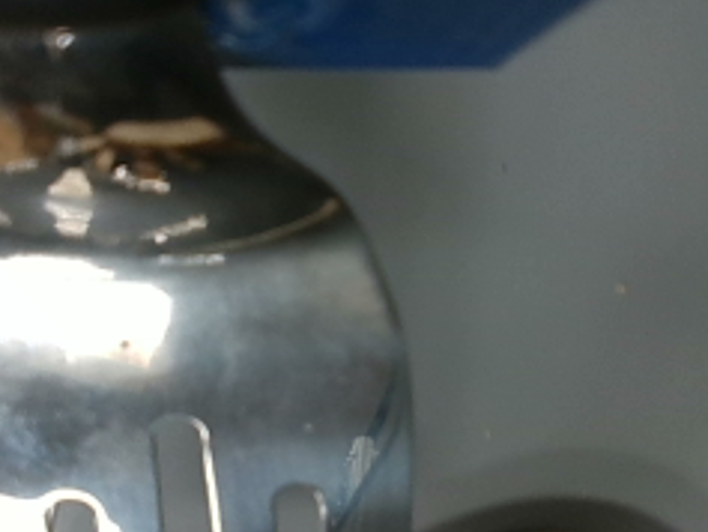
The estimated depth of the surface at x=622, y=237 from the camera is 18.9 cm.
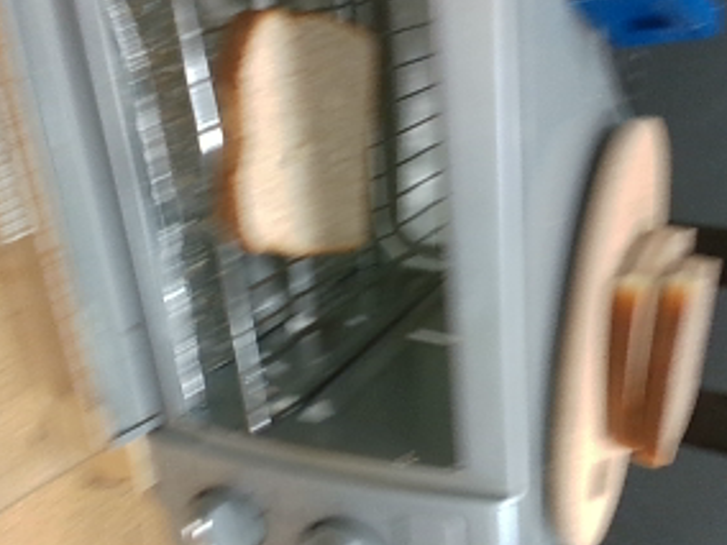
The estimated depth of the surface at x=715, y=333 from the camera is 60.6 cm.
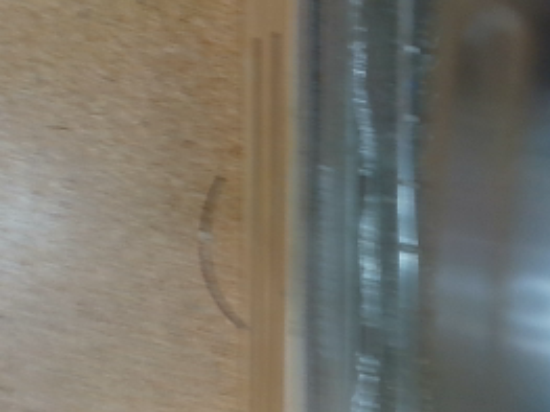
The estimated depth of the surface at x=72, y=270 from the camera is 28.1 cm.
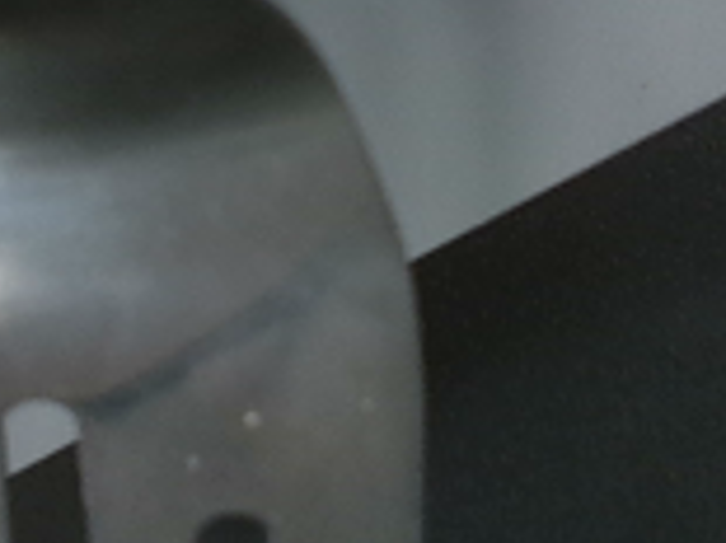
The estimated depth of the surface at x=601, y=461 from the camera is 32.9 cm.
